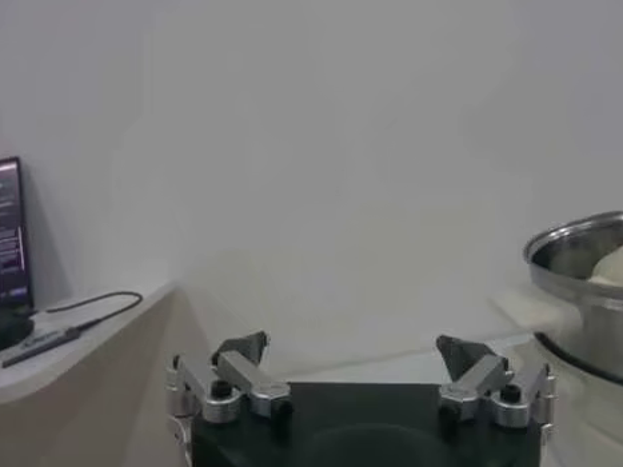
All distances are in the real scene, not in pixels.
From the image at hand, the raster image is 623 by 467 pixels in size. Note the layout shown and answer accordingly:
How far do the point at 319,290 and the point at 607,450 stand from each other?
0.454 m

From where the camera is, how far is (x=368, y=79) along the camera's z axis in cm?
67.6

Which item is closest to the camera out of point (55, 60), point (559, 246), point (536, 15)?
point (559, 246)

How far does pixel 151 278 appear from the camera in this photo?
0.756m

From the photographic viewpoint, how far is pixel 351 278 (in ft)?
2.330

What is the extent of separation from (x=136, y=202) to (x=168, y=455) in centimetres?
45.1

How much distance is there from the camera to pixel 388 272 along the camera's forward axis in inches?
27.60

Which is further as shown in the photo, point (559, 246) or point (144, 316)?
point (144, 316)

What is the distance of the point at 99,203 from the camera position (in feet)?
2.482

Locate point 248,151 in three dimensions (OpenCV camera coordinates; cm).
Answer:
(-9.9, -13.1, 71.2)

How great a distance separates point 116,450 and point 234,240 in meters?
0.445

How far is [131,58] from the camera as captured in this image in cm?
72.5

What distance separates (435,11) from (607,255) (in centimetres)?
43.0

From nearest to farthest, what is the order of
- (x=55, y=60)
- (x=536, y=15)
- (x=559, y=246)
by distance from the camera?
(x=559, y=246) < (x=536, y=15) < (x=55, y=60)

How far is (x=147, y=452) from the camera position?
0.793 m

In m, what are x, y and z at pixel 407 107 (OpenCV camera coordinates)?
(0.149, -0.194, 0.673)

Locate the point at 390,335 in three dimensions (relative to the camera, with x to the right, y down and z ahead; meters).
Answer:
(0.129, 0.166, 0.710)

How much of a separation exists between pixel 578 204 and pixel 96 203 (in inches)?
30.68

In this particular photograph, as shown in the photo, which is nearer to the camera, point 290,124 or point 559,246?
point 559,246

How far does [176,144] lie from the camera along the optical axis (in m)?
0.728

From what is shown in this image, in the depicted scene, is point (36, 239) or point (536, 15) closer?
point (536, 15)

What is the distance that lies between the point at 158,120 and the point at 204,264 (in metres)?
0.246

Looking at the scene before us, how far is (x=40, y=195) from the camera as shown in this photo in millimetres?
770
